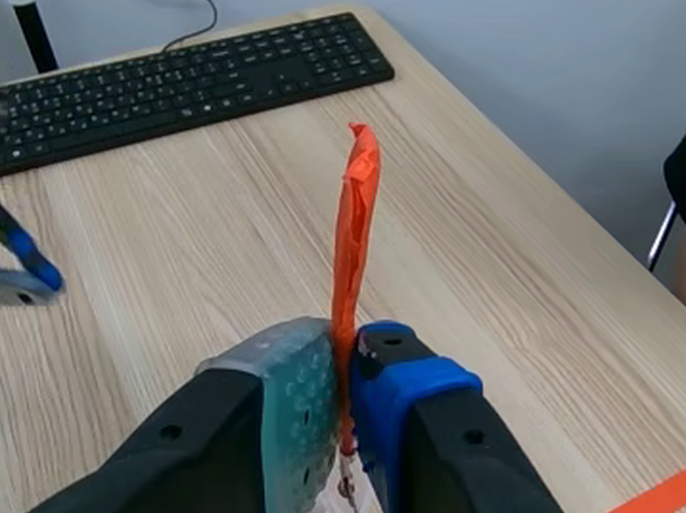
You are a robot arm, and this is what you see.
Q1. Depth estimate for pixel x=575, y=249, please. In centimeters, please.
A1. About 60.8 cm from the camera.

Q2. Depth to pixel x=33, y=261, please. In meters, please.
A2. Somewhere near 0.385 m.

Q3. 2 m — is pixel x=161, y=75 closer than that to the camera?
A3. Yes.

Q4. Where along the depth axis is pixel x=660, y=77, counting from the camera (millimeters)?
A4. About 844 mm.

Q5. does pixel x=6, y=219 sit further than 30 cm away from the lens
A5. Yes.

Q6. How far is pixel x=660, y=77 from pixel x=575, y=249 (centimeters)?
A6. 35.2 cm

